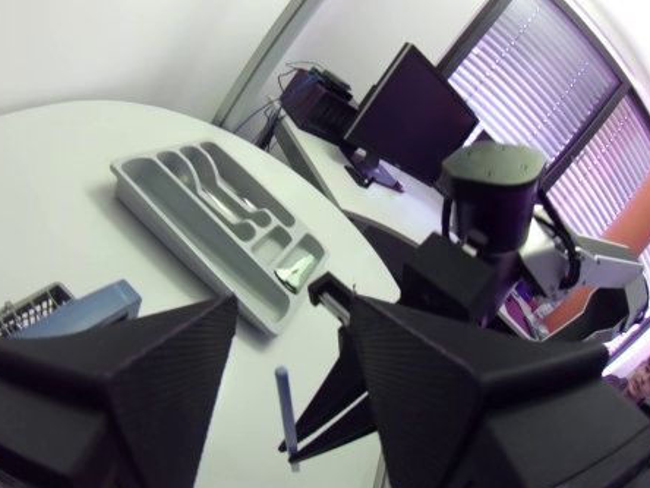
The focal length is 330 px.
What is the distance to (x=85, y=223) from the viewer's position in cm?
37.7

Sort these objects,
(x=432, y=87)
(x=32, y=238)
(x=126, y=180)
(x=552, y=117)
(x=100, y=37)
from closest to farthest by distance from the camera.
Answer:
(x=32, y=238) < (x=126, y=180) < (x=100, y=37) < (x=432, y=87) < (x=552, y=117)

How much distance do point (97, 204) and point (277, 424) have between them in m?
0.40

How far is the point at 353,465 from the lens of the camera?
1.280 feet

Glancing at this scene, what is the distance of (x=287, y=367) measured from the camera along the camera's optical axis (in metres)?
0.45

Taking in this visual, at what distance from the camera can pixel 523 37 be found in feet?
5.66

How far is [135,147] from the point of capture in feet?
1.83

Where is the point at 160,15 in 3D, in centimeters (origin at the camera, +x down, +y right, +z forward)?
(-54.9, -38.4, 58.5)

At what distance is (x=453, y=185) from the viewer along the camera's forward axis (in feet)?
0.60

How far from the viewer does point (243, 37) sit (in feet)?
3.23

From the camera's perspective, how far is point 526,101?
76.19 inches

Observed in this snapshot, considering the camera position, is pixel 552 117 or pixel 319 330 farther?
pixel 552 117

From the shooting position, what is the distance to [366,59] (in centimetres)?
180.8

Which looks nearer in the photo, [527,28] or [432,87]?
[432,87]

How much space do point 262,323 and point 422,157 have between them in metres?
1.24

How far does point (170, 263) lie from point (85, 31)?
1.684ft

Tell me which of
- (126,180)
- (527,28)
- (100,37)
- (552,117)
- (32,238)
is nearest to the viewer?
(32,238)

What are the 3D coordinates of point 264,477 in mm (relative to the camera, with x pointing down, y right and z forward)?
(267, -62, 308)

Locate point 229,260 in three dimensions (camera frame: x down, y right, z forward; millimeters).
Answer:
(26, -151, 508)

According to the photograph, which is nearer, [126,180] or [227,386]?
[227,386]

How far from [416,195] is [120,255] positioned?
5.259 feet

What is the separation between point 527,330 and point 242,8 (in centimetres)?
192.5

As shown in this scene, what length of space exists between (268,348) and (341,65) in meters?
1.88
